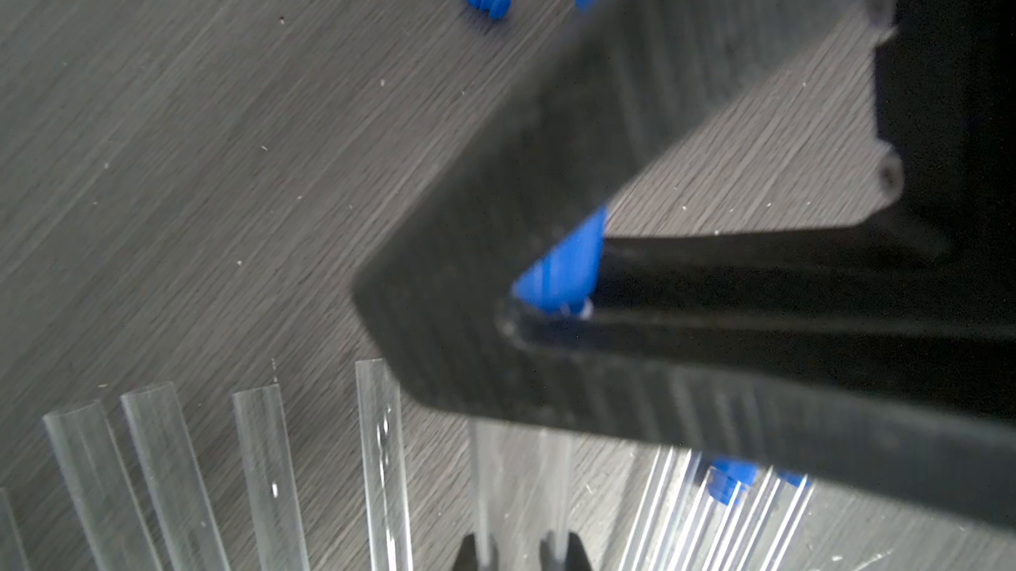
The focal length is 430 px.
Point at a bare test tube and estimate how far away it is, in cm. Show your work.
Pixel: (258, 405)
Edges: (259, 556), (306, 548)
Span in pixels = sqrt((306 - 259)^2 + (556 - 548)^2) = 48 px
Actual span: about 1.8 cm
Depth = focal length * actual span / span in pixels = 430 * 1.8 / 48 = 16.1 cm
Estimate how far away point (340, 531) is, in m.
0.17
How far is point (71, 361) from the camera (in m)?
0.16
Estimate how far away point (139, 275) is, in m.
0.16
